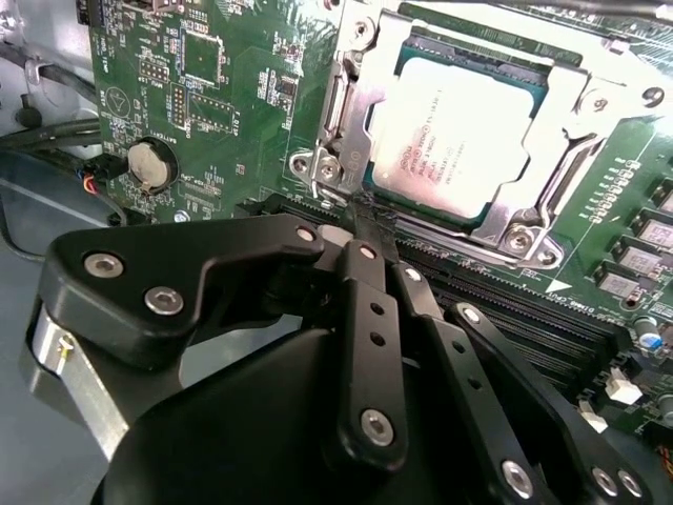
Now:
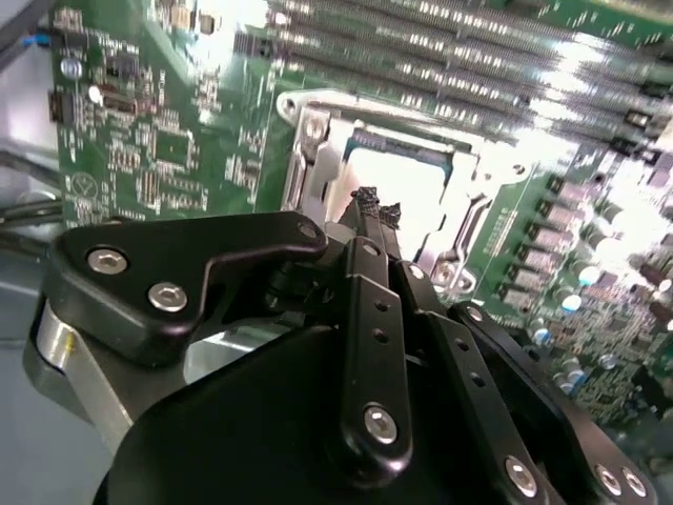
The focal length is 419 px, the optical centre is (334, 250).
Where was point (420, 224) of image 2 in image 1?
[491, 171]
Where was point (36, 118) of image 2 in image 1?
[78, 25]
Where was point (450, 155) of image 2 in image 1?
[546, 71]
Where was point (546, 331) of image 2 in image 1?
[658, 337]
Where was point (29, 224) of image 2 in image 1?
[78, 144]
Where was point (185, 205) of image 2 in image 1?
[216, 129]
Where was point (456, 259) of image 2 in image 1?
[539, 222]
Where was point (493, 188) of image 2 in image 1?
[607, 124]
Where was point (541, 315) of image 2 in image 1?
[654, 313]
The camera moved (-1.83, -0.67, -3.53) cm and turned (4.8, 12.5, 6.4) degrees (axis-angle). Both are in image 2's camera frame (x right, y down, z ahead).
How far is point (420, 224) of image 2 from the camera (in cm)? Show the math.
In image 1: (491, 171)
Lens distortion: small
Corrected for the turn = (491, 171) rotated by (-4.8, -12.5, -6.4) degrees = (385, 199)
Disparity in x = 385 - 420 = -35 px
Pixels from centre = 385 - 334 = 51 px
Depth = (focal length * move right - pixels from centre * move ahead) / disparity = (419 * (-1.83) - 51 * (-3.53)) / (-35) = (-766.77 - (-180.03)) / (-35) = -586.74 / (-35) = 16.8 cm
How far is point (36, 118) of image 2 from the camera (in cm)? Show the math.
In image 1: (78, 25)
Lens distortion: small
Corrected for the turn = (78, 25) rotated by (-4.8, -12.5, -6.4) degrees = (-81, 71)
Disparity in x = -81 - 36 = -117 px
Pixels from centre = -81 - 334 = -415 px
Depth = (focal length * move right - pixels from centre * move ahead) / disparity = (419 * (-1.83) - (-415) * (-3.53)) / (-117) = (-766.77 - 1464.95) / (-117) = -2231.72 / (-117) = 19.1 cm
